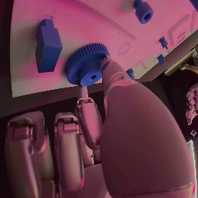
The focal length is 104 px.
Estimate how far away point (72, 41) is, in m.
0.096
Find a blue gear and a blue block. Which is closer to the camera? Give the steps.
Blue gear: pixel (87, 65), depth ≈ 11.7 cm
Blue block: pixel (48, 45), depth ≈ 5.4 cm
Comparison: 5.4 < 11.7
Answer: blue block
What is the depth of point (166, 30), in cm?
16.5
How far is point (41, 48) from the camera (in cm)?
5.5
